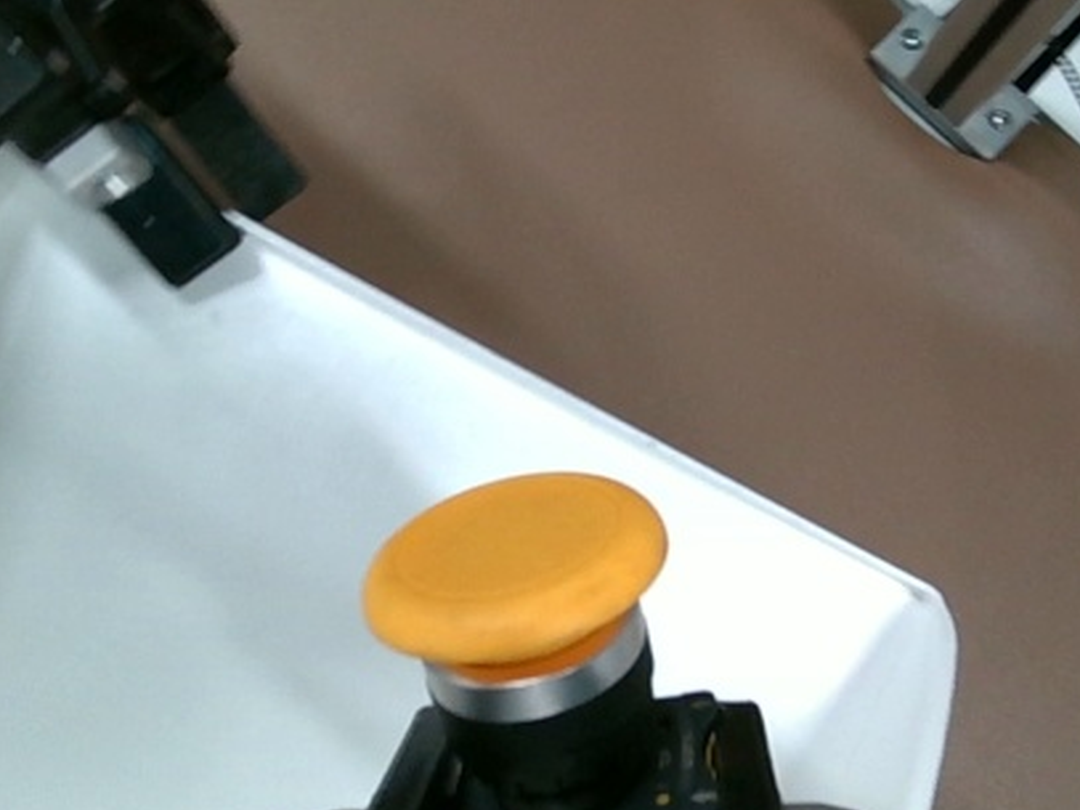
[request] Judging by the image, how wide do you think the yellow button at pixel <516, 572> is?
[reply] Probably around 1.5 inches.
